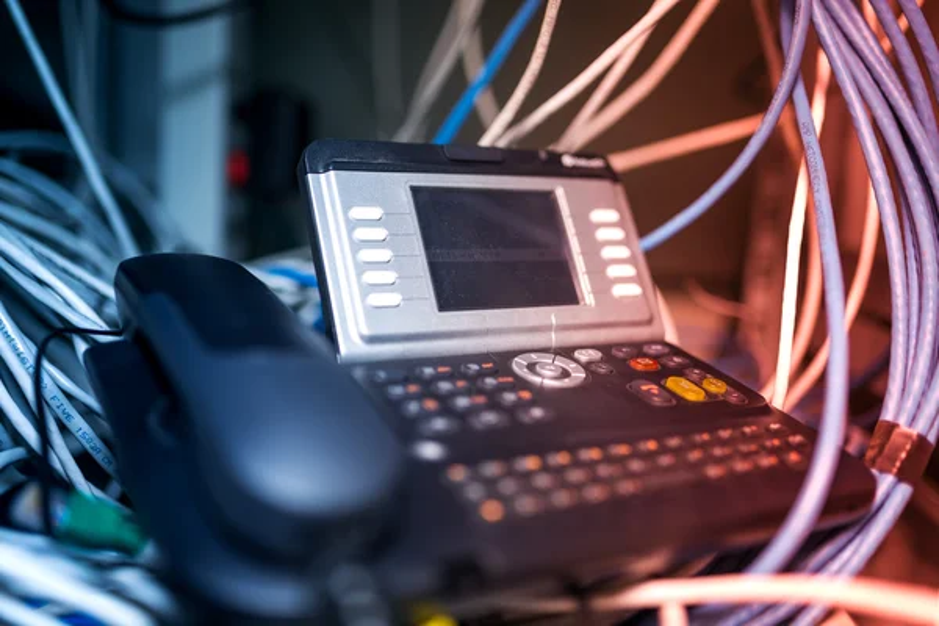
Operator: To grasp the cable tie, what opening width is needed?
Robot: ~21 millimetres.
Operator: how big is the silver phone panel lengthwise
Robot: ~154 millimetres.
